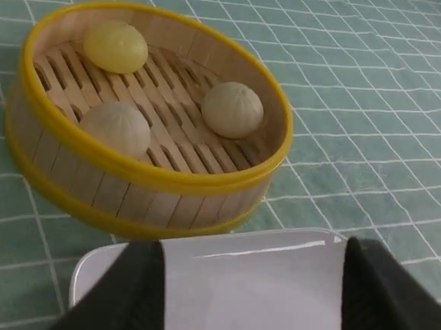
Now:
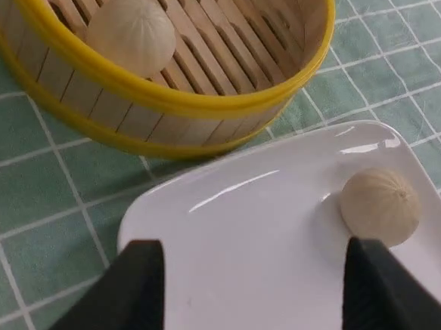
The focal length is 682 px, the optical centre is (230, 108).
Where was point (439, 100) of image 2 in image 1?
[405, 237]
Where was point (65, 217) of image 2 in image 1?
[34, 266]
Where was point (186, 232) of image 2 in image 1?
hidden
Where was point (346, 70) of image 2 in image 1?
[314, 200]
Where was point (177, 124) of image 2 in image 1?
[141, 198]
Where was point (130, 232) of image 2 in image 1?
[85, 274]
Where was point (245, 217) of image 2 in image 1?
[197, 291]
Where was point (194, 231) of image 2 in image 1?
hidden
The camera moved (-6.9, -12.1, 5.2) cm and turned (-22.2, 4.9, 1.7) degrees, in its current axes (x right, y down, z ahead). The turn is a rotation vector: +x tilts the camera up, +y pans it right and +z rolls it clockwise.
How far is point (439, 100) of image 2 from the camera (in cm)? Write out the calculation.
Match in image 1: (405, 237)
Lens distortion: small
Corrected for the turn = (405, 237) rotated by (22.2, -4.9, -1.7) degrees = (344, -35)
Disparity in y = -35 − 100 = -135 px
Pixels from centre = -35 − 108 = -143 px
Depth = (focal length × move down − pixels from centre × move ahead) ÷ disparity = (682 × (-12.1) − (-143) × 5.2) ÷ (-135) = (-8252.2 − (-743.6)) ÷ (-135) = -7508.6 ÷ (-135) = 55.6 cm
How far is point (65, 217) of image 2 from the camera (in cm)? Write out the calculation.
Match in image 1: (34, 266)
Lens distortion: small
Corrected for the turn = (34, 266) rotated by (22.2, -4.9, -1.7) degrees = (-27, 5)
Disparity in y = 5 − 217 = -212 px
Pixels from centre = 5 − 108 = -103 px
Depth = (focal length × move down − pixels from centre × move ahead) ÷ disparity = (682 × (-12.1) − (-103) × 5.2) ÷ (-212) = (-8252.2 − (-535.6)) ÷ (-212) = -7716.6 ÷ (-212) = 36.4 cm
